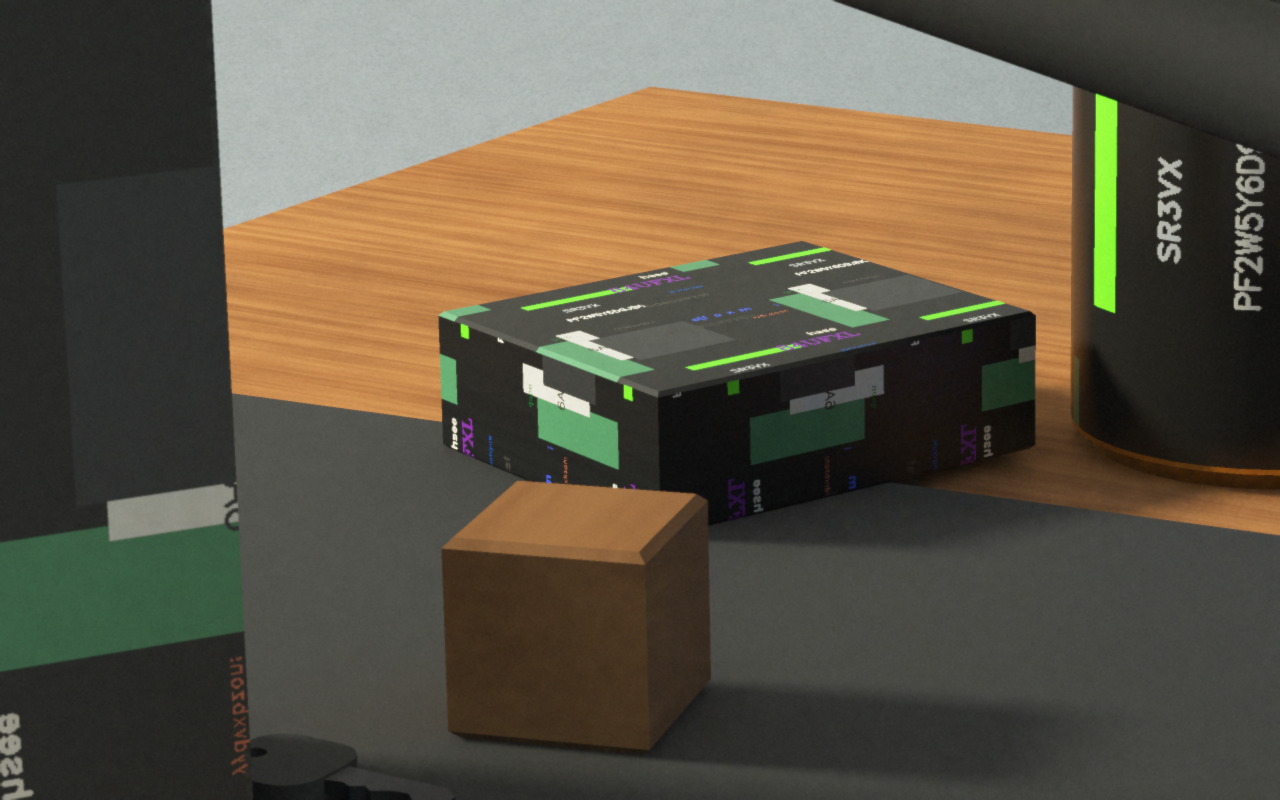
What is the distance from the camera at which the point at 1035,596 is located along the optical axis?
694 millimetres

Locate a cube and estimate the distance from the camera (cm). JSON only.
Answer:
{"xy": [577, 616], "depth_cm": 62.3}

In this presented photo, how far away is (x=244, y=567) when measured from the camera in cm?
71.8

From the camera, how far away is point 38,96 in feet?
1.706

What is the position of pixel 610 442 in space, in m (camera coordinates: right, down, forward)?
(-0.005, 0.008, 0.736)

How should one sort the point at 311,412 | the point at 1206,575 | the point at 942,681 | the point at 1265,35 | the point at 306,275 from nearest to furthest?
the point at 1265,35 < the point at 942,681 < the point at 1206,575 < the point at 311,412 < the point at 306,275

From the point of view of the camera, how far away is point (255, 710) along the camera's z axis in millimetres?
650

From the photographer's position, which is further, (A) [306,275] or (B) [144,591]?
(A) [306,275]

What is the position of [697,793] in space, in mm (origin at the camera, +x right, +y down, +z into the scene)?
(9, 58, 612)

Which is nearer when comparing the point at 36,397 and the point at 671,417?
the point at 36,397

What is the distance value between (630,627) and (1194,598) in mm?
118

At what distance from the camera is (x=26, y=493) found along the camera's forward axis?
1.747ft

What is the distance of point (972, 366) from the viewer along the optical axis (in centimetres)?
76.2

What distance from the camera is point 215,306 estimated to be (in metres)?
0.537

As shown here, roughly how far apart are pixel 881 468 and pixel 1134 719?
126 millimetres

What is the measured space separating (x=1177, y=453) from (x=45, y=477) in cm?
28.4

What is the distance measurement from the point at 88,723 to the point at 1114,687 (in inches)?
7.17

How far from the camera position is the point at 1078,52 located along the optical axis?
2.065 feet
